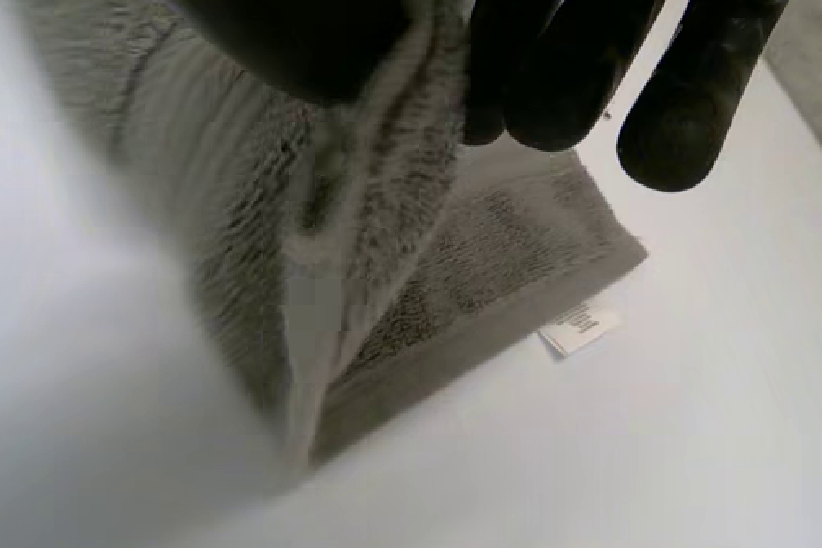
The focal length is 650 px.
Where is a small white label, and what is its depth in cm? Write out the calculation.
Position in the image: (578, 328)
Opposite edges: (569, 310), (590, 343)
Span in the image = √((590 − 569)² + (343 − 310)²) = 39 px
Actual span ≈ 1.9 cm
Depth = focal length × actual span / span in the image = 650 × 1.9 / 39 = 31.7 cm
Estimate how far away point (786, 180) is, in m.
0.558
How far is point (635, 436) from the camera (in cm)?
31.3
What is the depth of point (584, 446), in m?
0.293
